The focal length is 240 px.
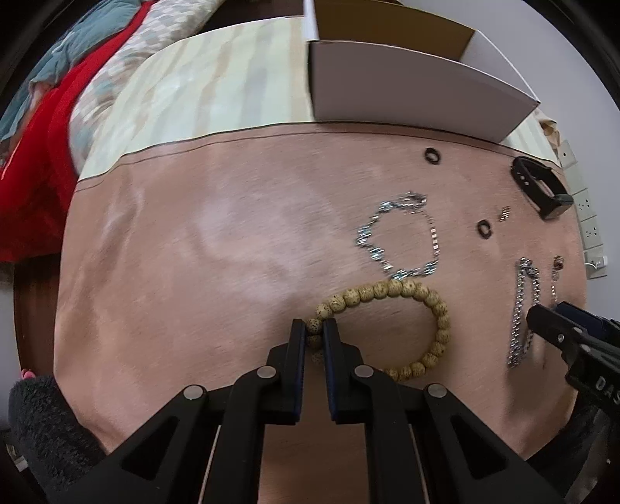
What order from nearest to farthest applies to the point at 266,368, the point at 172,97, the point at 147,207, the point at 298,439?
the point at 266,368 → the point at 298,439 → the point at 147,207 → the point at 172,97

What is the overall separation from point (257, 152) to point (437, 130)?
14.7 centimetres

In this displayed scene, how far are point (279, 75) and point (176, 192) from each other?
0.466 feet

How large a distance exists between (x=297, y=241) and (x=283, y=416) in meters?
0.099

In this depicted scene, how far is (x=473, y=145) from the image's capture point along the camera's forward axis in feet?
0.509

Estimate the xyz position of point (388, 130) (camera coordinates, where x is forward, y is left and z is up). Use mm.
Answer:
(155, -59, 101)

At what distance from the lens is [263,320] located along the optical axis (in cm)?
13.3

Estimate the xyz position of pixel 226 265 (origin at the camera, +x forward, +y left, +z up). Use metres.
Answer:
(0.138, 0.053, -0.001)

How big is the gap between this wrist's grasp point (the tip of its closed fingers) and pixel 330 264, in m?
0.037

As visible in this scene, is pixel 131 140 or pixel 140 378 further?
pixel 131 140

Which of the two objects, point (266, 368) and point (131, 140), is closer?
point (266, 368)

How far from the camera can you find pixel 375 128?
15.5cm

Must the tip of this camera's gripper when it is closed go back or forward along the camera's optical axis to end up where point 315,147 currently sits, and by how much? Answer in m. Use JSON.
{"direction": "forward", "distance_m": 0.021}

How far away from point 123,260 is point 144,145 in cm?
10.6

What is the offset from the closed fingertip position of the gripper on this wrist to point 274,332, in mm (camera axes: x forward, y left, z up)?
(1, 22, -5)

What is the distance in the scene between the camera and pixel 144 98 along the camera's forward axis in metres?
0.168

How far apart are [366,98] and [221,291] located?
0.168 m

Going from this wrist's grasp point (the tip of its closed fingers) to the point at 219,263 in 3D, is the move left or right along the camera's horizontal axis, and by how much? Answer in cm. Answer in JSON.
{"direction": "left", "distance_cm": 5.7}

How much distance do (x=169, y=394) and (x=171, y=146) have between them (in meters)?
0.190

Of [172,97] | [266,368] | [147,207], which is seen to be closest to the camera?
[266,368]

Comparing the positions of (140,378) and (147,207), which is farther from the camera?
(147,207)

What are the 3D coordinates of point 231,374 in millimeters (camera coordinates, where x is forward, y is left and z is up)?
(127, 49, -67)

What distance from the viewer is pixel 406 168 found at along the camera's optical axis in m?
0.149

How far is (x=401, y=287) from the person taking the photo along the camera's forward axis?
0.425 feet

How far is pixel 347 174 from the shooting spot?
0.486ft

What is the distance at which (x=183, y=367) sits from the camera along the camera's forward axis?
0.127 metres

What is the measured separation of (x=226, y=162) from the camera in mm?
150
